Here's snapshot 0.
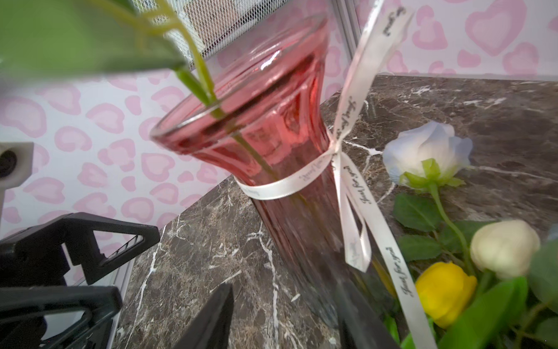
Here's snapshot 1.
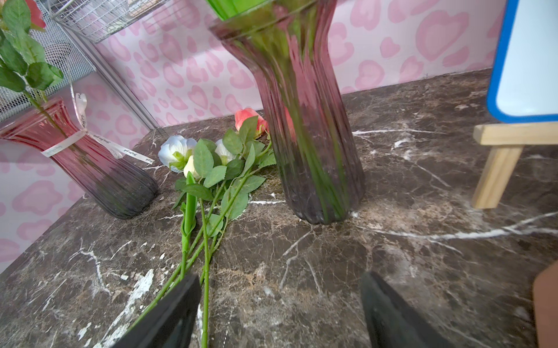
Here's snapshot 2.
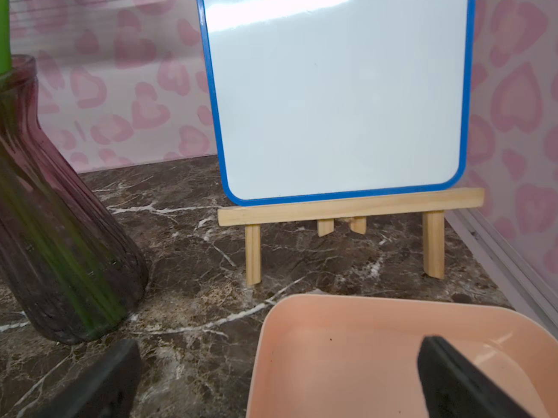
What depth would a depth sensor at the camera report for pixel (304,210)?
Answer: 10.0 inches
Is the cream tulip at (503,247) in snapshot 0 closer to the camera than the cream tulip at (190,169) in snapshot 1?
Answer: yes
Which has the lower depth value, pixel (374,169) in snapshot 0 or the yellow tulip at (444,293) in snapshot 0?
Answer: the yellow tulip at (444,293) in snapshot 0
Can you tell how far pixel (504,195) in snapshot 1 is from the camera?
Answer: 7.9 inches
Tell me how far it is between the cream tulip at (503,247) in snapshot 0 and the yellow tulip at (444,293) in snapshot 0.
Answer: 2.0 inches
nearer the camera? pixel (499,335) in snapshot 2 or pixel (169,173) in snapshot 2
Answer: pixel (499,335) in snapshot 2
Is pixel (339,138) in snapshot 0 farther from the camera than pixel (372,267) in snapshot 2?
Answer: no
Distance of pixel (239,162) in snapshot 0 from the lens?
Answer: 3.9 inches
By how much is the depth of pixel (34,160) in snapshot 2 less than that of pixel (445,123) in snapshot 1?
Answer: 3.5 inches
